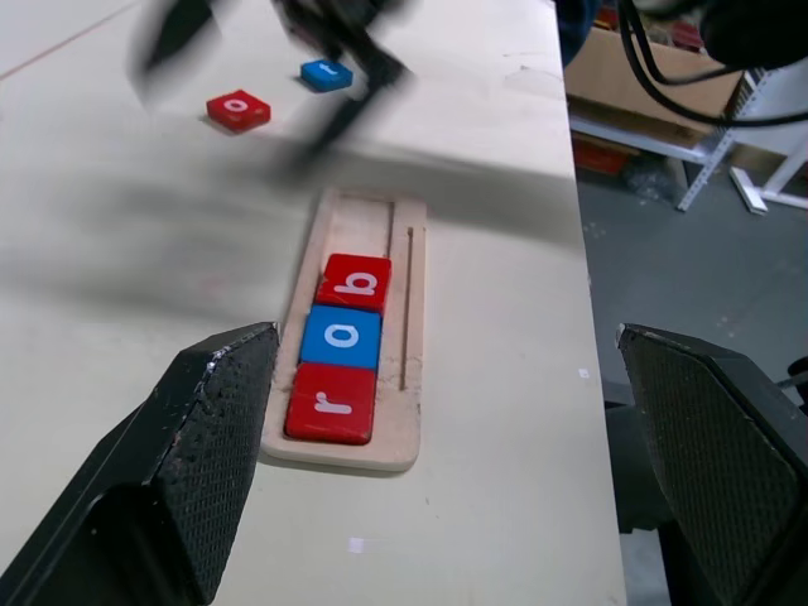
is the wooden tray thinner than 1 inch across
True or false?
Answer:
false
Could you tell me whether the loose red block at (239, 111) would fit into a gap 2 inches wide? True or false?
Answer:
true
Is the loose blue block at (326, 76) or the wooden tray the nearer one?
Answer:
the wooden tray
